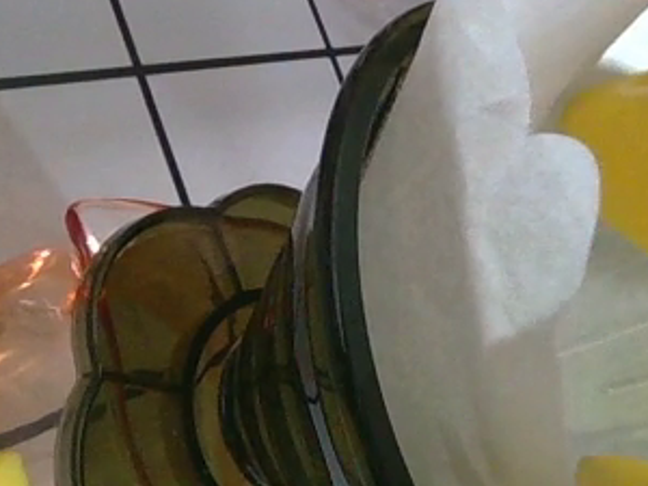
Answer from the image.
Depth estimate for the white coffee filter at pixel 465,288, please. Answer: 87 mm
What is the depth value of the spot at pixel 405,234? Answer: 94 mm
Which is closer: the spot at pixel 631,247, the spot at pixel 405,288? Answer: the spot at pixel 405,288
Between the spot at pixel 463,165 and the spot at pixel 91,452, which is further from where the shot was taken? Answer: the spot at pixel 91,452
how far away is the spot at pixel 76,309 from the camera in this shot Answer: 155 mm
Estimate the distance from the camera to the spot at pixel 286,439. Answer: 130 mm
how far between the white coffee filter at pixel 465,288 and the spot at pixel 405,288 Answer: 8 mm
